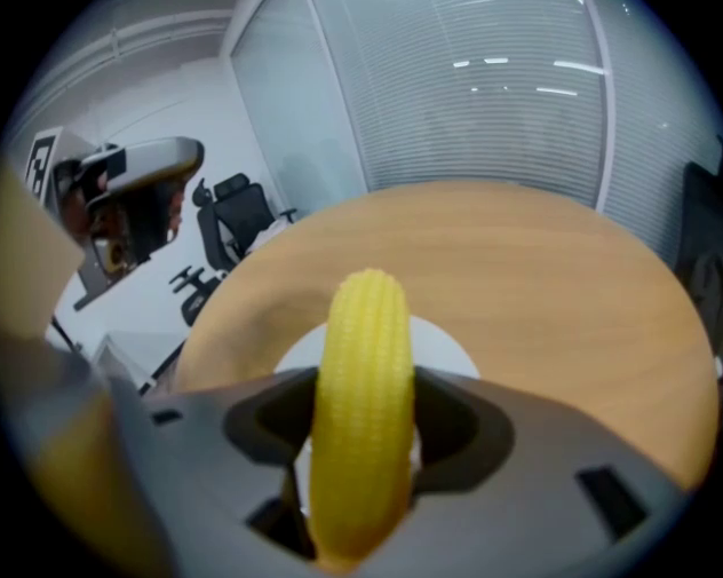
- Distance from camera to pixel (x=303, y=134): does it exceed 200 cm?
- No.
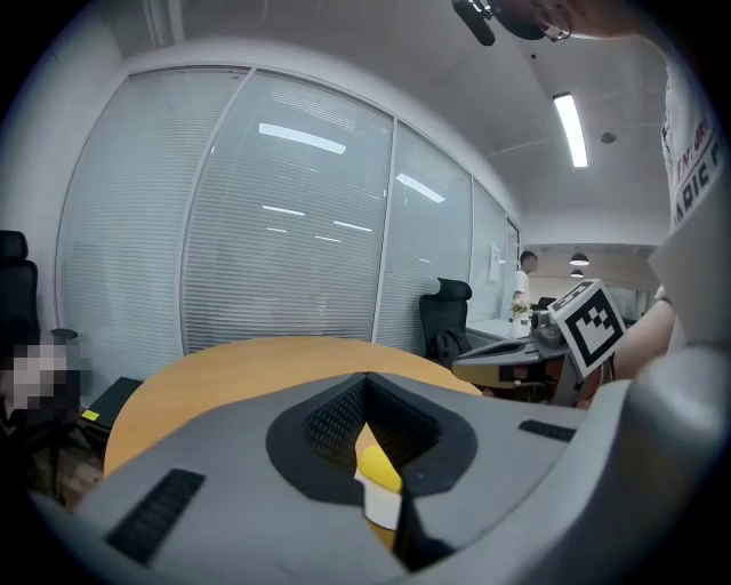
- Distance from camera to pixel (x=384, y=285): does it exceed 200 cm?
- No.
